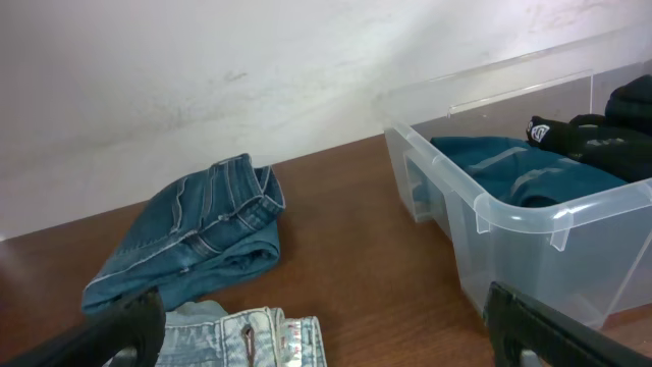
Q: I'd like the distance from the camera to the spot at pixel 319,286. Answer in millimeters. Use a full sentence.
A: The spot at pixel 319,286 has a depth from the camera of 335 millimeters.
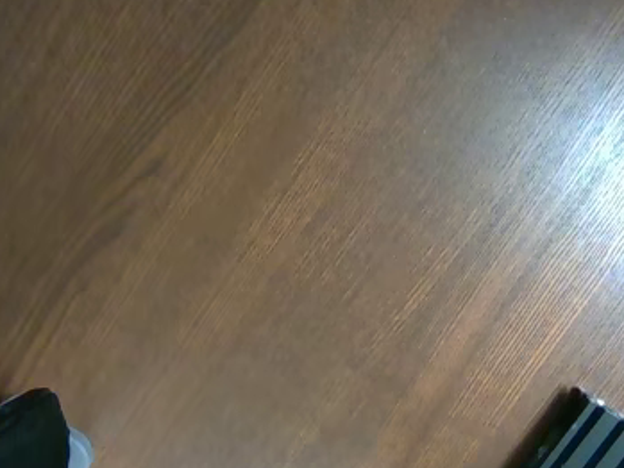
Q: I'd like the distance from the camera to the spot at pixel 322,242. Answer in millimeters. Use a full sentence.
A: The spot at pixel 322,242 has a depth from the camera of 382 millimeters.
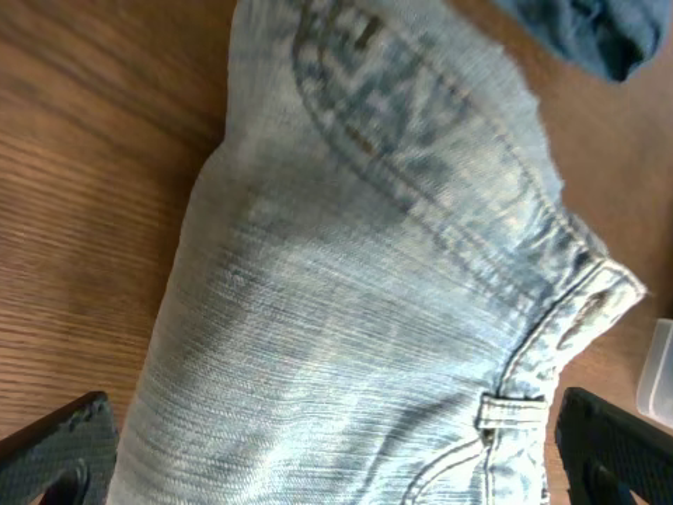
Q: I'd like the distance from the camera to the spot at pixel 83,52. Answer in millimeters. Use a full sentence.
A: The spot at pixel 83,52 has a depth from the camera of 126 millimeters.
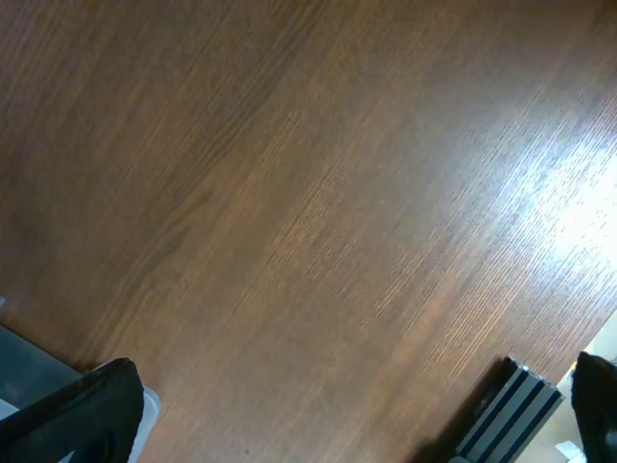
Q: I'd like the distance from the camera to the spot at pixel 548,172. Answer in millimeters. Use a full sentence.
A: The spot at pixel 548,172 has a depth from the camera of 361 millimeters.
